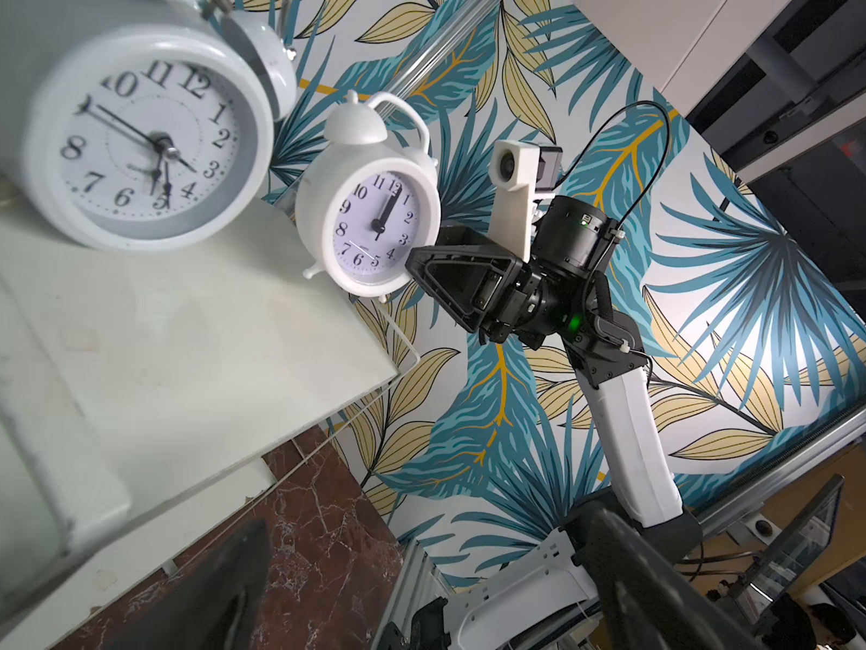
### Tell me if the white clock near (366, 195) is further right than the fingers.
no

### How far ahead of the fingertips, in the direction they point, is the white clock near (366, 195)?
16.8 centimeters

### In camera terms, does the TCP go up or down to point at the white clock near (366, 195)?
up

